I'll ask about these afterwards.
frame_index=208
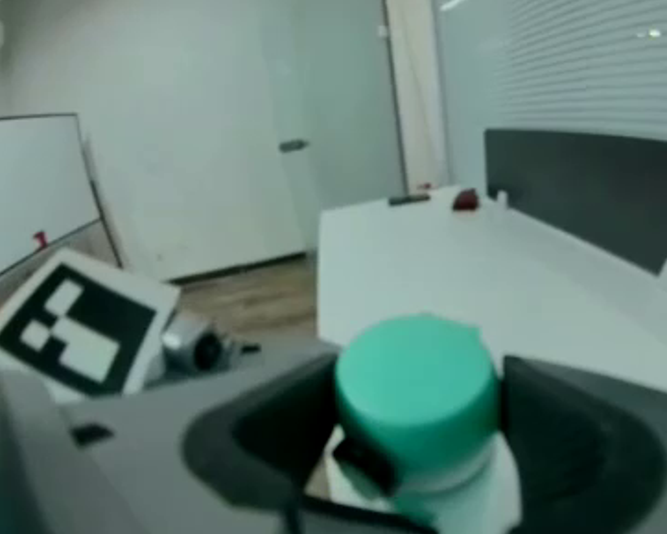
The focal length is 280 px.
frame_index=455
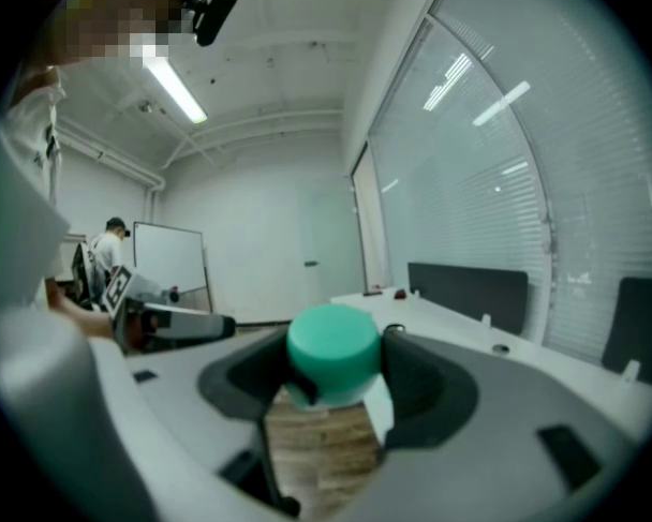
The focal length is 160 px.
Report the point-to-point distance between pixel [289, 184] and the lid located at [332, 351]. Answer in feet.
I get 9.7 feet.
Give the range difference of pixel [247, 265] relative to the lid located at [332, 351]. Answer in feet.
Pixel [247, 265] is farther by 8.3 feet.
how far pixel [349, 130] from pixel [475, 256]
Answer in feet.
8.2 feet or so.
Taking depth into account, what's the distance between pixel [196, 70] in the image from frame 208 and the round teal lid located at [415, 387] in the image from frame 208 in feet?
It's about 8.8 feet.
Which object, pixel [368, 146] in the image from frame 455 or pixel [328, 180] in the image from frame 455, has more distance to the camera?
The farther one is pixel [328, 180] in the image from frame 455.
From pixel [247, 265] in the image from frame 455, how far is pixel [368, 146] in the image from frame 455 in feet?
About 8.2 feet apart.
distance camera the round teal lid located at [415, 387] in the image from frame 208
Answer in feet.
Roughly 0.3 feet from the viewpoint.
